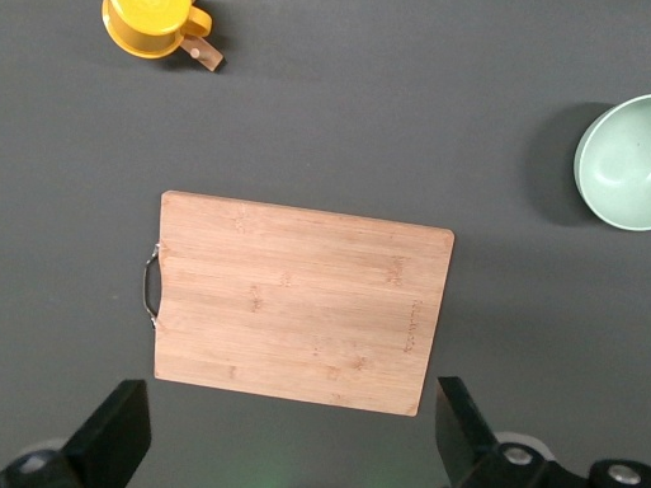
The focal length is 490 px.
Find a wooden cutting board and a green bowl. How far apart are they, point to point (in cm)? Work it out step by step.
Wooden cutting board: at (297, 304), depth ≈ 57.6 cm
Green bowl: at (649, 155), depth ≈ 51.9 cm
Offset in the image plane ≈ 41.2 cm
Depth offset = 57.6 - 51.9 = 5.7 cm
Straight-line distance = √(offset in the image plane² + depth offset²) = √(41.2² + 5.7²) = 41.6 cm
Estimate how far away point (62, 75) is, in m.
0.54
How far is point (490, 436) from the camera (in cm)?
11.7
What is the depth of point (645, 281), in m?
0.56
